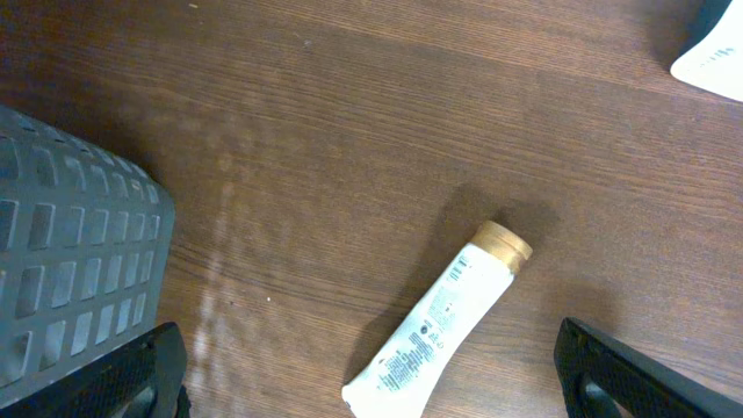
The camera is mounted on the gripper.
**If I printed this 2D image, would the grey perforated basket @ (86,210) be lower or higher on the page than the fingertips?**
Higher.

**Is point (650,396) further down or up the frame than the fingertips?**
Down.

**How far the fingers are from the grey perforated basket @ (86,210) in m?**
Approximately 0.23m.

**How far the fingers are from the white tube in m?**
Approximately 0.25m.

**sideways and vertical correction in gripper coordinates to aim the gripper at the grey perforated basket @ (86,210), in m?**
Left by 0.18m; down by 0.03m.

